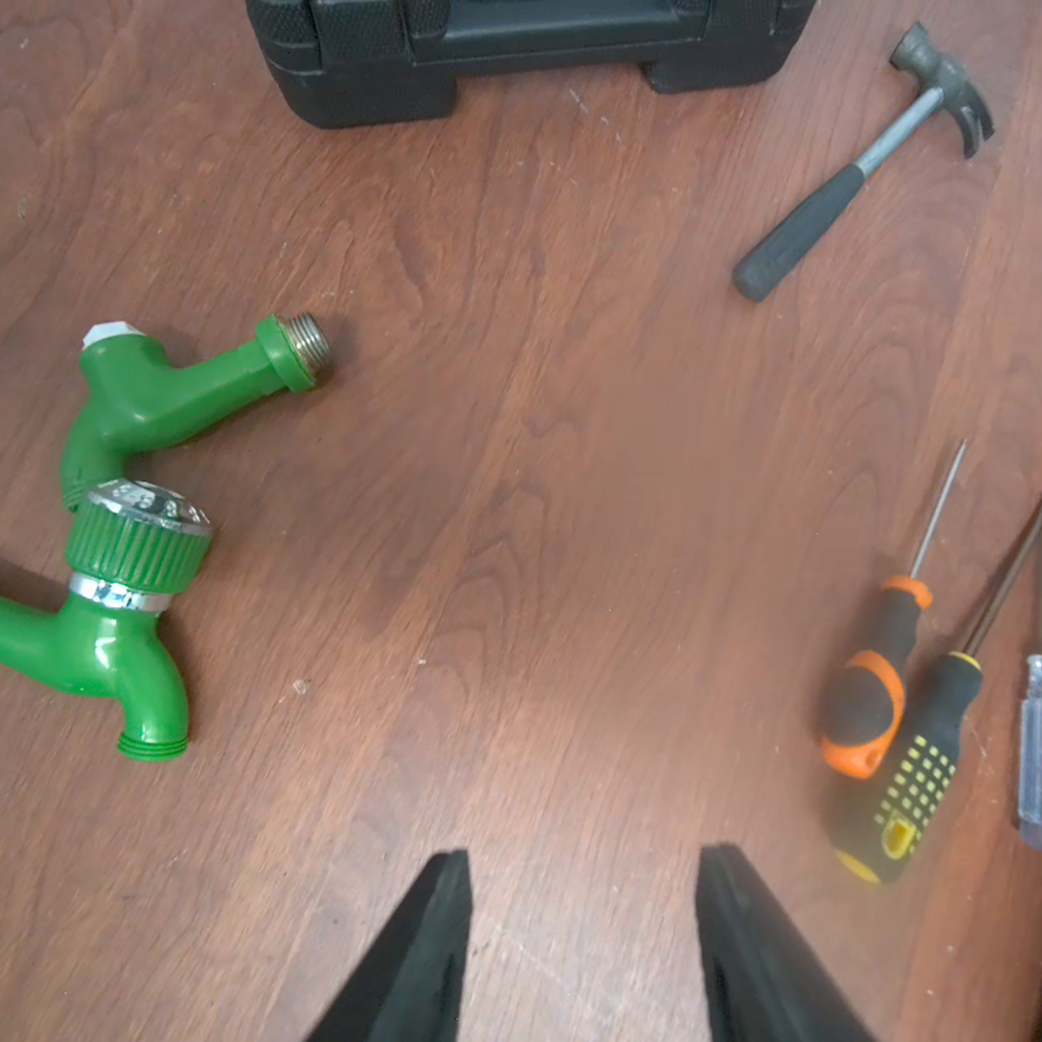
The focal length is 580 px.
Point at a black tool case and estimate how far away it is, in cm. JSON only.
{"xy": [361, 59], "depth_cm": 22.8}
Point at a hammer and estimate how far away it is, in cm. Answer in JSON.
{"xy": [946, 89], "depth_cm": 29.7}
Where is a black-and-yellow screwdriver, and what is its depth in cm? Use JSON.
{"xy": [882, 812], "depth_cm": 22.4}
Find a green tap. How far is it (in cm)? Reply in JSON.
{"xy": [153, 403], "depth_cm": 21.3}
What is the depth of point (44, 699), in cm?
21.4
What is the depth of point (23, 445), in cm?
22.6
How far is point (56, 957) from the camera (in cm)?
20.3
